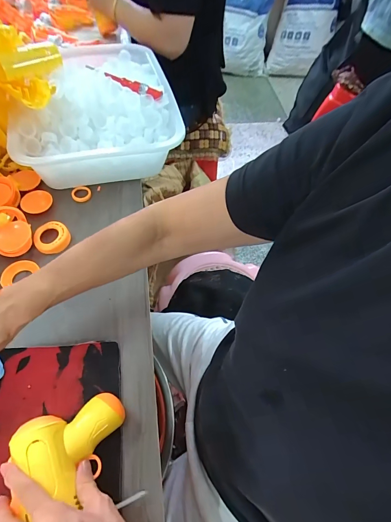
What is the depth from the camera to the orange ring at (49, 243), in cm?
48.0
